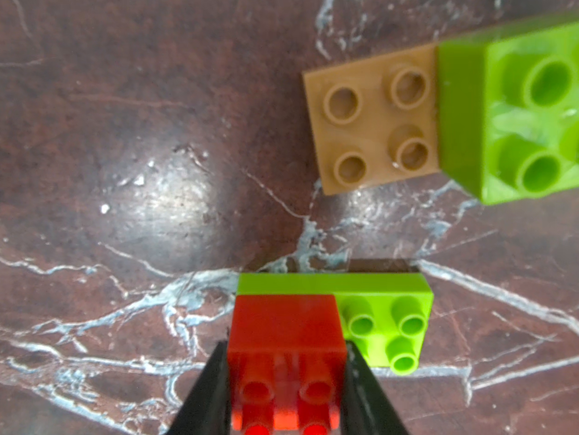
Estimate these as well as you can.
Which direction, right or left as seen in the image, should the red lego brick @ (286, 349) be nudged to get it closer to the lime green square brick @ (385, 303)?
Right
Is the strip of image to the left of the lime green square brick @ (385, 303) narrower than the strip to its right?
No
